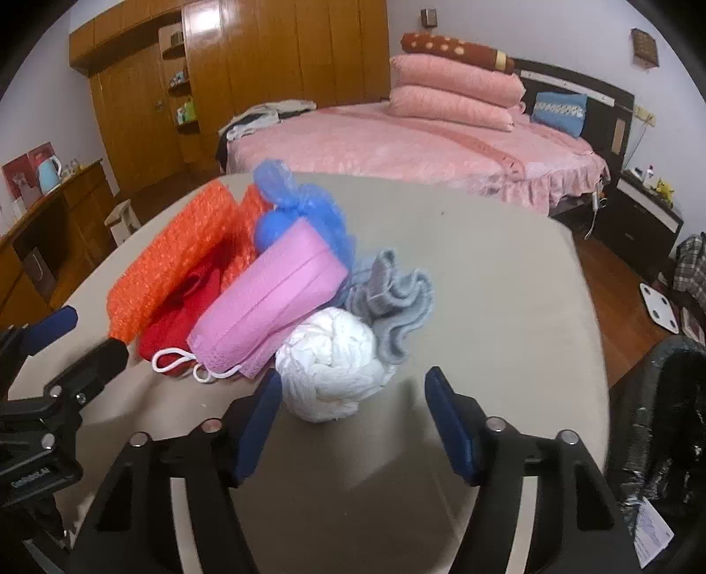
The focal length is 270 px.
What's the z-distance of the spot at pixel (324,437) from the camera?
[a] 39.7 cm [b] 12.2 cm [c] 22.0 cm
b
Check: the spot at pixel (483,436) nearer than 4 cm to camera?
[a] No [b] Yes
a
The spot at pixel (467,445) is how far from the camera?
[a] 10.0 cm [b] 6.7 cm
b
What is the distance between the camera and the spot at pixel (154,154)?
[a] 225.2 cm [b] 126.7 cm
a
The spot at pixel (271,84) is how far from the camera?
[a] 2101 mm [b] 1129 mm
a
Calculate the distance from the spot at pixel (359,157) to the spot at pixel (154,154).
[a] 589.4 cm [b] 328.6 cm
b
